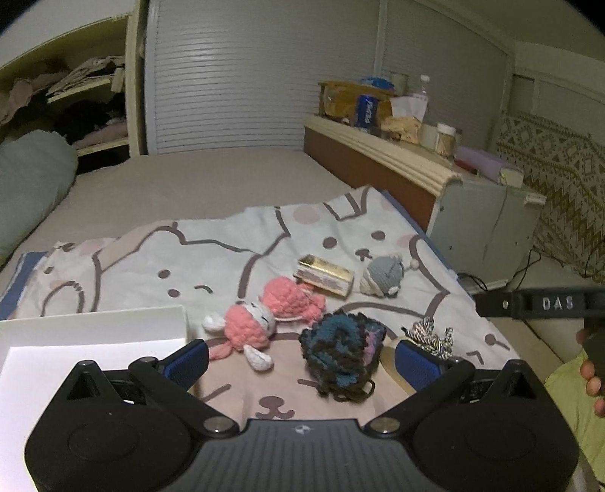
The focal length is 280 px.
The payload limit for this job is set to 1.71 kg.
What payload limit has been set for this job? The payload limit is 1.71 kg.
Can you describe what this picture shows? A black gripper with blue pads faces a bed with a cartoon-print blanket, where several knitted toys, a small box and a white tray-like box lie, with a cluttered shelf behind.
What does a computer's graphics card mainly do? It mainly produces the images that are shown on the screen.
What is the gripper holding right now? The gripper does not appear to be holding anything.
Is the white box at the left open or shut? The white box is open at the top.
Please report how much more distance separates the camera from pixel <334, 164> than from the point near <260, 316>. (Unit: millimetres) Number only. 488
